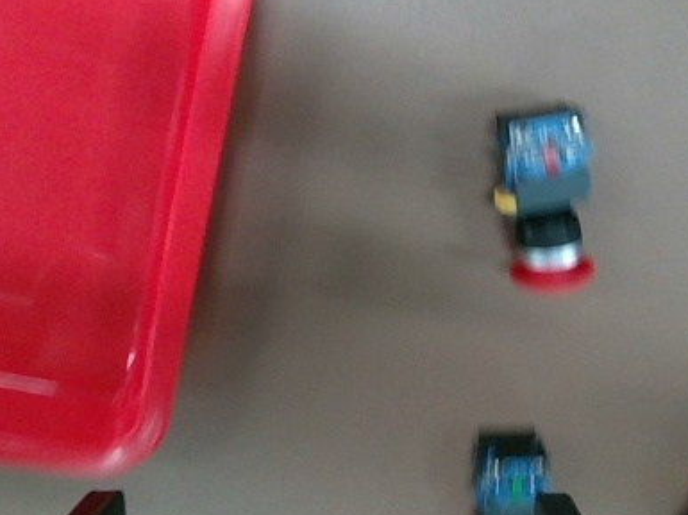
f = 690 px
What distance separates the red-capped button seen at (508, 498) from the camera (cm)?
Estimated at 35cm.
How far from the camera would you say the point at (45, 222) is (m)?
Somewhere near 0.31m.
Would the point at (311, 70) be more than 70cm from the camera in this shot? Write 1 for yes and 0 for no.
0
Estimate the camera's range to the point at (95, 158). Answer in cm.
Depth: 30cm.
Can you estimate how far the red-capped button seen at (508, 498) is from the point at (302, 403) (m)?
The distance is about 0.12m.
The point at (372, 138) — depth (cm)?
It's roughly 30cm from the lens.
